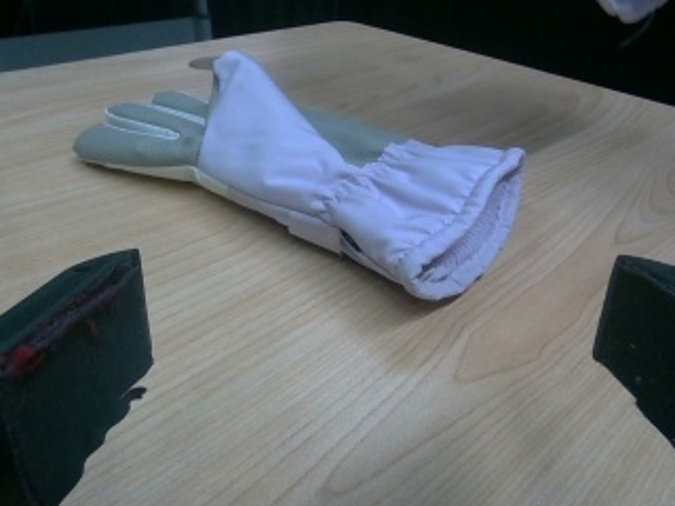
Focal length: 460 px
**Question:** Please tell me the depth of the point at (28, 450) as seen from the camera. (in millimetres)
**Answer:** 59 millimetres, roughly.

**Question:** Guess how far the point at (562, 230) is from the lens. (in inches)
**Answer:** The point at (562, 230) sits about 9.2 inches away.

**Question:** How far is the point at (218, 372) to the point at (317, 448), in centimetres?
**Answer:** 4.4 centimetres or so.

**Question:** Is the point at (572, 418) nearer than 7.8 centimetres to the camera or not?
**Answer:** no

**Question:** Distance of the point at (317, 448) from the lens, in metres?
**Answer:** Around 0.136 metres.

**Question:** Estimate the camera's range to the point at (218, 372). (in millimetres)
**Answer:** 155 millimetres from the camera.

